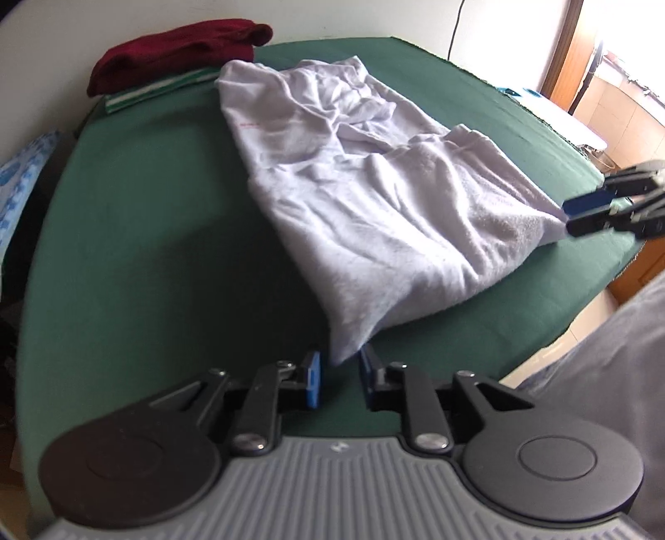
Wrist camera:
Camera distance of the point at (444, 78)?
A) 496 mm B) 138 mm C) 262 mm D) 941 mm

A

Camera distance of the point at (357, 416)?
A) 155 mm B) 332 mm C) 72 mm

A

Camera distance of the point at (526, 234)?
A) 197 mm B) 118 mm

A

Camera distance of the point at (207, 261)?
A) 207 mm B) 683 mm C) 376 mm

A

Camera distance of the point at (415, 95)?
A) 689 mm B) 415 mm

B

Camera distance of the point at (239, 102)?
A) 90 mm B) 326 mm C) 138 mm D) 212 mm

B

